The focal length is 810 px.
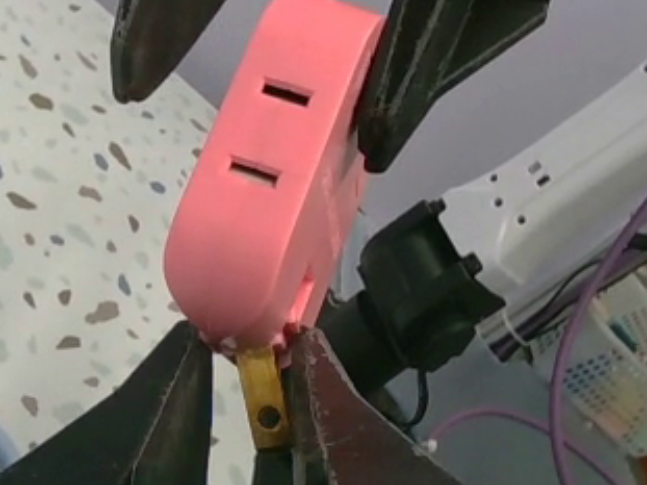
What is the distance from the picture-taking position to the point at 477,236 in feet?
1.67

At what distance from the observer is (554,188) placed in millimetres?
493

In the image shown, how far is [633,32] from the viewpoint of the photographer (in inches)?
29.47

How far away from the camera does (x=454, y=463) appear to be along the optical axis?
658 mm

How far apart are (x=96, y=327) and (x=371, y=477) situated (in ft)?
1.30

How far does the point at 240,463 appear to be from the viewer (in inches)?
18.76

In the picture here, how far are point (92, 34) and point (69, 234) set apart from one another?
254 mm

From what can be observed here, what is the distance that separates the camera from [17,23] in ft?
1.93

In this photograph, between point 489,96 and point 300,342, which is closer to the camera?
point 300,342

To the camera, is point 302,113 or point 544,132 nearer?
point 302,113

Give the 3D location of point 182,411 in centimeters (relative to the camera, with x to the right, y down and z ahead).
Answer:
(-1.8, 2.1, 10.3)

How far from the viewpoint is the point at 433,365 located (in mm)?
538

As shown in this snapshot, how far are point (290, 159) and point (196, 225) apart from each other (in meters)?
0.02

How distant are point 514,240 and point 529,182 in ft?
0.12

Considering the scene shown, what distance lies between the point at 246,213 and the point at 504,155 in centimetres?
73.6

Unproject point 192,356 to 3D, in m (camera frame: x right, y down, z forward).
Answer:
(-0.020, 0.017, 0.121)

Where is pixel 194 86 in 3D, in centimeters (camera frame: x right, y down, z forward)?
(-12.6, -15.2, 78.1)

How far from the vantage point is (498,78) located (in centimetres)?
77.8

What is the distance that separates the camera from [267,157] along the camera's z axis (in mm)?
113

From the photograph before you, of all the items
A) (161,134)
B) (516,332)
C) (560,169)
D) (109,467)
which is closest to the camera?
(109,467)

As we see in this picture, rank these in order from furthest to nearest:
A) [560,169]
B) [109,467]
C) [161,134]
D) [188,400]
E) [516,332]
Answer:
[516,332] > [161,134] > [560,169] > [188,400] > [109,467]

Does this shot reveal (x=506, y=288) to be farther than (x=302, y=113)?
Yes

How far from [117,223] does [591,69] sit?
1.575ft
